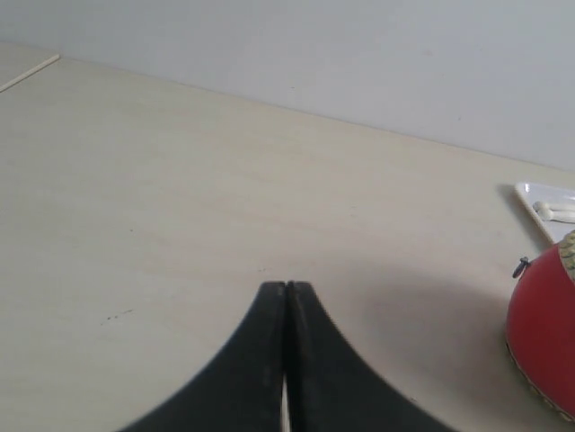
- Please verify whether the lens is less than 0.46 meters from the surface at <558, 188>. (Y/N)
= N
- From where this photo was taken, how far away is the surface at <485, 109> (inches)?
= 25.0
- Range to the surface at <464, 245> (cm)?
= 47.2
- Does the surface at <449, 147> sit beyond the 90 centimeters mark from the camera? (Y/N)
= N
